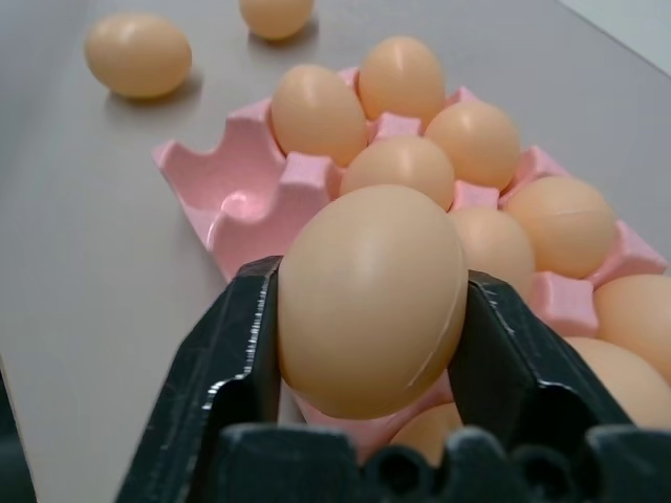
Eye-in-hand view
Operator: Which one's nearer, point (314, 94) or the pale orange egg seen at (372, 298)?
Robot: the pale orange egg seen at (372, 298)
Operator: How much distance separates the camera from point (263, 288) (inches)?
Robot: 3.1 in
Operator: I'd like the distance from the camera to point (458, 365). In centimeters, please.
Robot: 8.3 cm
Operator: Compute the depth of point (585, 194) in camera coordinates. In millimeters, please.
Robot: 146 mm
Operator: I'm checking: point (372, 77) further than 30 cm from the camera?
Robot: nope
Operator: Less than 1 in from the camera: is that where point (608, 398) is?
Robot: nope
